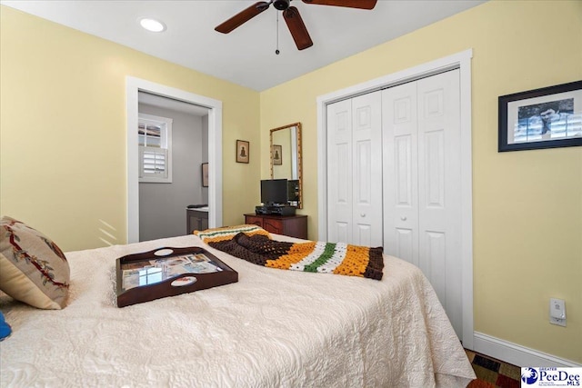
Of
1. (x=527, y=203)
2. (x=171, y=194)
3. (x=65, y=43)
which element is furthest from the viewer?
(x=171, y=194)

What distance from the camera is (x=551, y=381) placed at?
124 centimetres

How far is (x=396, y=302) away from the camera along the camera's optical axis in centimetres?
106

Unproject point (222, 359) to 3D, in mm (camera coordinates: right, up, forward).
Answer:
(-158, -381, 599)

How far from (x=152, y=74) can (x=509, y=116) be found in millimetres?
3171

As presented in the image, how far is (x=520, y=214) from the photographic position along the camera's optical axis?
1.81 meters

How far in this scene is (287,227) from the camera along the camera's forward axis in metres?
2.92

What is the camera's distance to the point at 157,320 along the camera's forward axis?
2.49 feet

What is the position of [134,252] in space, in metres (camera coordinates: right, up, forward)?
(-0.94, -0.35, 1.55)

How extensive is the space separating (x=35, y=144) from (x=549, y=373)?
3.71m

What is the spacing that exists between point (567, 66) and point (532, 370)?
71.2 inches

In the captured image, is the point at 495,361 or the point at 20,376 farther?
the point at 495,361

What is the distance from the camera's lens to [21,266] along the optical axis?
795 millimetres

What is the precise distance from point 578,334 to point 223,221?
3.19 metres

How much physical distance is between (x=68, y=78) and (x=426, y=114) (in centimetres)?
310

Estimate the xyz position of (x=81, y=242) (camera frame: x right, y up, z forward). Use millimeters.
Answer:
(-1838, -423, 2279)

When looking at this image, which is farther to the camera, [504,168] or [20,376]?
[504,168]

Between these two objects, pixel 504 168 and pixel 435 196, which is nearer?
pixel 504 168

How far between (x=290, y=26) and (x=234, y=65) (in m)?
1.28

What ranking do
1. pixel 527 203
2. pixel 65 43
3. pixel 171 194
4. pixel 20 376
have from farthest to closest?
pixel 171 194 > pixel 65 43 > pixel 527 203 > pixel 20 376

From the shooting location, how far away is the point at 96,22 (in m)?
2.16

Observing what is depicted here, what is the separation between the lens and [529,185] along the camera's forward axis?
5.81 ft

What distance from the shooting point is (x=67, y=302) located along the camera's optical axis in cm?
88
